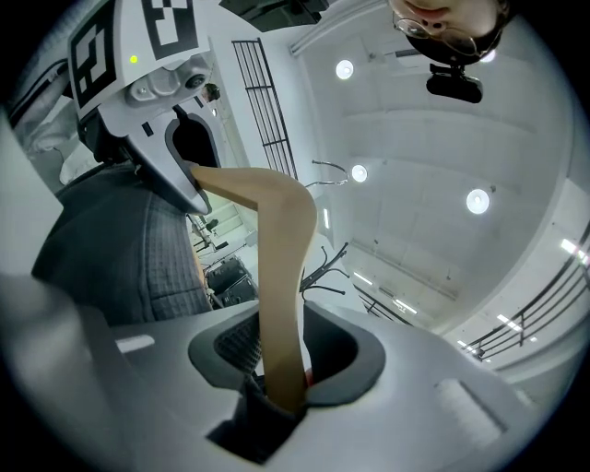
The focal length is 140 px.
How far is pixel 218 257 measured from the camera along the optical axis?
348.4 centimetres

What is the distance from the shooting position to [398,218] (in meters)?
4.07

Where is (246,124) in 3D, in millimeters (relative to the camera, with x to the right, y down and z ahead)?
(-1183, -2706, 2797)

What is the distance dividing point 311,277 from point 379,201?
471.1 centimetres

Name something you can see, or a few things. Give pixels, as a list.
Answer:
- garment (120,259)

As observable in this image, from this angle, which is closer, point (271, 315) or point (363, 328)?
point (363, 328)

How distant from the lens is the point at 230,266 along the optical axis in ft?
11.33

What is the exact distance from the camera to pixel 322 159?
4.38 meters

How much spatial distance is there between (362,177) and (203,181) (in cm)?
435.5

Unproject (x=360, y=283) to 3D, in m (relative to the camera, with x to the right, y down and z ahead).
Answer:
(3.158, 2.320, 6.098)

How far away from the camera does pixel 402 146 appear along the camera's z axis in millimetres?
2881

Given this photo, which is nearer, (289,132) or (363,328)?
(363,328)

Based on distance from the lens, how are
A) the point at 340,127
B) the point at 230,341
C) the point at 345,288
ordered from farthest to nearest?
the point at 340,127 > the point at 345,288 > the point at 230,341

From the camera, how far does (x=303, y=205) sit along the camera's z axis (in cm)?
10.7

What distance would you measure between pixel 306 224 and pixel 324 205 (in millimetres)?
5522

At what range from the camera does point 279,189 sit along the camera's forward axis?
0.358ft

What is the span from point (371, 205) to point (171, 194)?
17.824 feet

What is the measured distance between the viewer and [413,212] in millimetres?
3565
